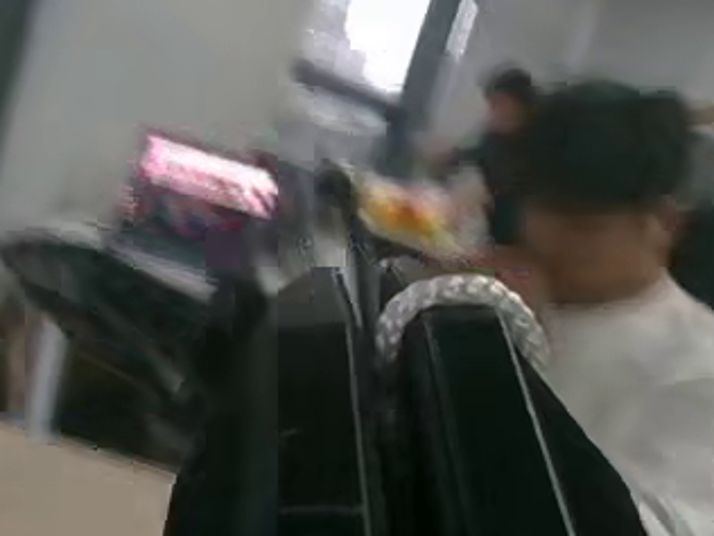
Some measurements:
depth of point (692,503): 85.6 cm
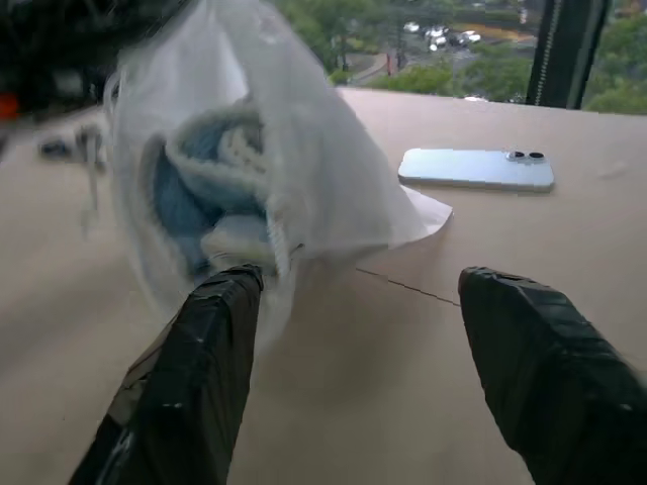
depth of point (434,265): 29.7 cm
